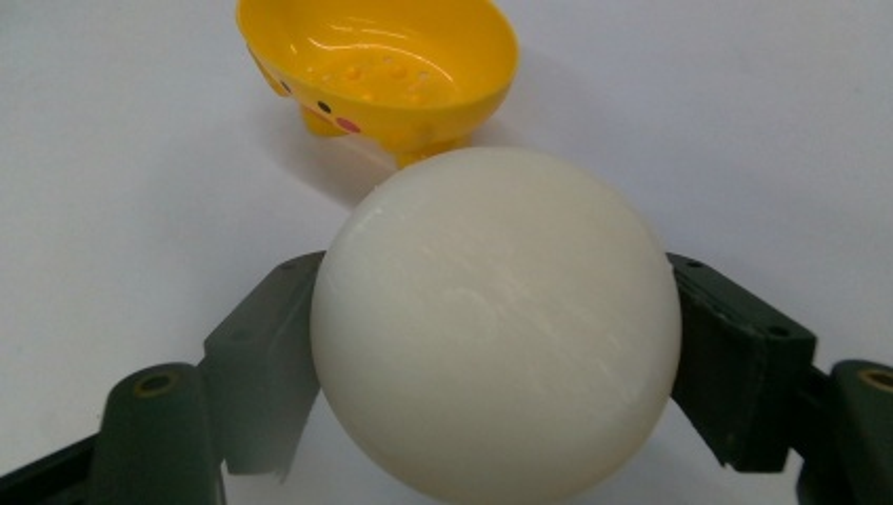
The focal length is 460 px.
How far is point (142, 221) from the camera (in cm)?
21.2
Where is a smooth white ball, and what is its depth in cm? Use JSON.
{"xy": [493, 329], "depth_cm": 6.9}
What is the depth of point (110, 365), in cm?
18.0
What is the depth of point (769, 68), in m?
0.213
